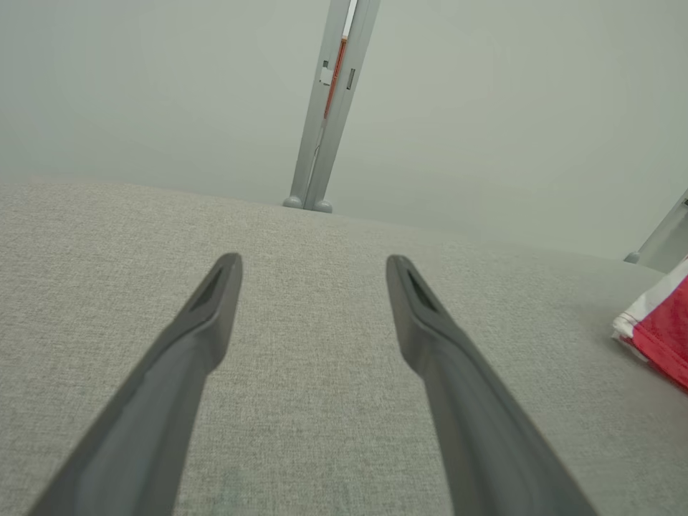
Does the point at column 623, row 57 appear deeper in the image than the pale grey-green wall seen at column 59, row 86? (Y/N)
Y
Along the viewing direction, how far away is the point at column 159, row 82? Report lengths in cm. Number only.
54.0
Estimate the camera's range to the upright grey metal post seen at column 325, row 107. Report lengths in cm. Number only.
63.7
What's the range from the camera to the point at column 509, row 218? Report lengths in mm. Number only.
891
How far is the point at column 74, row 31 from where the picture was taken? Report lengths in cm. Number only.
47.0
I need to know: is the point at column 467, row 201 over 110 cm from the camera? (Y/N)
N
